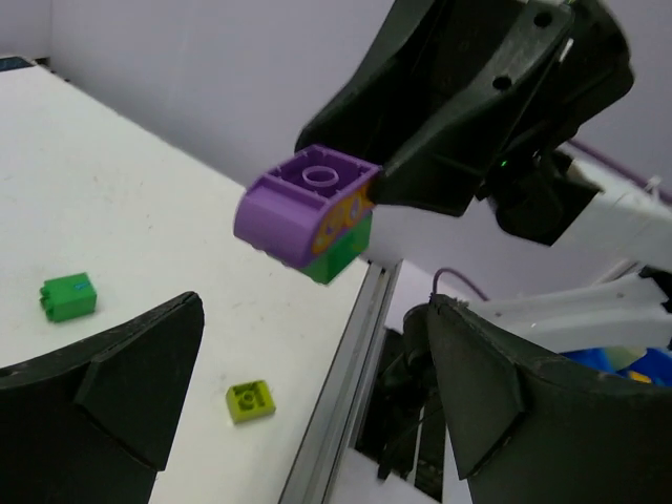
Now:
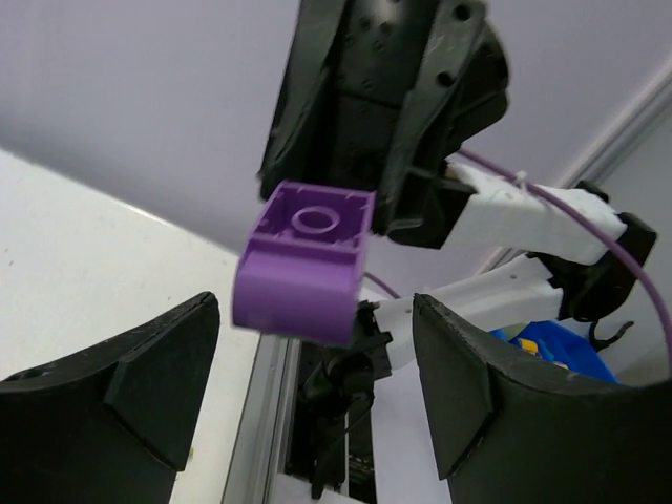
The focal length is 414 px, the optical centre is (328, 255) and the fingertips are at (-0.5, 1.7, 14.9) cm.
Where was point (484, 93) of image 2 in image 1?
[598, 73]
